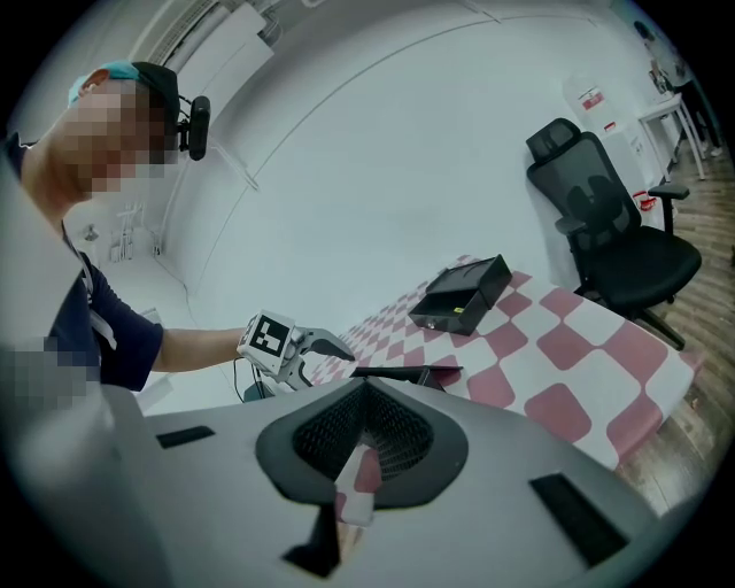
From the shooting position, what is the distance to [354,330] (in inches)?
43.60

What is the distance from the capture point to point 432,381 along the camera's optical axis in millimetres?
227

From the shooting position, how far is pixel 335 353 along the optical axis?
333 mm

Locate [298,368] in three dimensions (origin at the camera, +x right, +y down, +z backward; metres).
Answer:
(-0.117, 0.128, -0.267)

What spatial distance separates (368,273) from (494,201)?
0.857 meters

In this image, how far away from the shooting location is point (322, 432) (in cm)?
6.5

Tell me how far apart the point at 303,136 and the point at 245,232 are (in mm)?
858

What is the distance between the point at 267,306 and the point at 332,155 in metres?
1.232

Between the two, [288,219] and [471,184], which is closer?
[471,184]

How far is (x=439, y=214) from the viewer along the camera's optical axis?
87.3cm

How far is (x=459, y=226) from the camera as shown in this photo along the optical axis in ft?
2.840

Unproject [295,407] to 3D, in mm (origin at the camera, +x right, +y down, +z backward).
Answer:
(-33, 52, -67)

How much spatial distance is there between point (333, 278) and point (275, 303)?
1.937ft

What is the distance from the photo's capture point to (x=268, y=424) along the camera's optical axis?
0.051 m

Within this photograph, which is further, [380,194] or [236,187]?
[236,187]

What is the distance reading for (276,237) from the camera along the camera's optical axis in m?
1.141

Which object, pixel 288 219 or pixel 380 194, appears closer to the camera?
pixel 380 194

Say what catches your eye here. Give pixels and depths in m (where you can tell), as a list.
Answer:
- container (408, 373): 0.264 m
- black office chair (609, 241)
